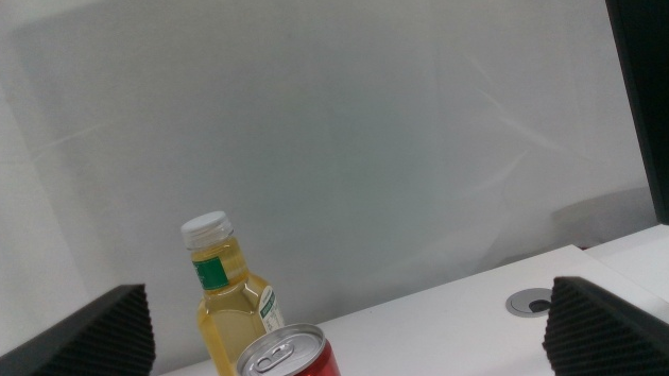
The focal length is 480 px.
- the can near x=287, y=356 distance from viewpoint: 270 mm.
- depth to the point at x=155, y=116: 563 mm.
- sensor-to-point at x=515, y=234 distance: 665 mm.
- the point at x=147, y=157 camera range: 571 mm.
